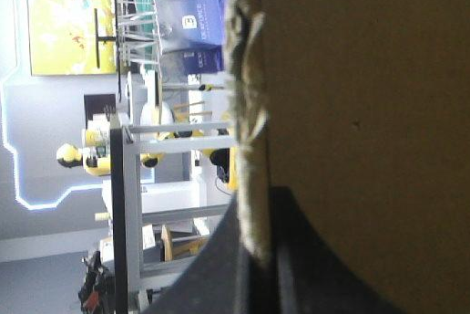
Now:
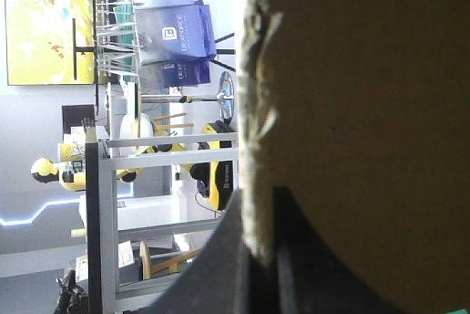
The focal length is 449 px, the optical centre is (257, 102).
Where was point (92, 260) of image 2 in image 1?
[117, 242]
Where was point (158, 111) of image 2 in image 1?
[178, 99]
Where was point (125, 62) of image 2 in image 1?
[145, 51]
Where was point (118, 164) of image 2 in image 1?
[141, 149]
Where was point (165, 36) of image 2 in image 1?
[185, 24]
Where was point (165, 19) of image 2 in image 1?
[184, 8]
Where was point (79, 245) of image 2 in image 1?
[103, 228]
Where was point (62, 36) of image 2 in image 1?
[82, 27]
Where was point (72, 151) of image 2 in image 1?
[96, 137]
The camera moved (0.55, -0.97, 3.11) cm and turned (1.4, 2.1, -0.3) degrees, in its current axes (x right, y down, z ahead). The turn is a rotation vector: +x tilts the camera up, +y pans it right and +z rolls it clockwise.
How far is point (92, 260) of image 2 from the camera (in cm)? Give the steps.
In image 1: (117, 242)
Lens distortion: small
Corrected for the turn = (117, 242) rotated by (-1.4, -2.1, 0.3) degrees = (97, 255)
Parallax in x = 97 - 92 = 5 px, too small to triangulate
Depth ≈ 163.8 cm
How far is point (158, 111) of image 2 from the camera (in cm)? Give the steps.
In image 1: (178, 99)
Lens distortion: small
Corrected for the turn = (178, 99) rotated by (-1.4, -2.1, 0.3) degrees = (161, 110)
Parallax in x = 161 - 158 = 3 px, too small to triangulate
Depth ≈ 370.8 cm
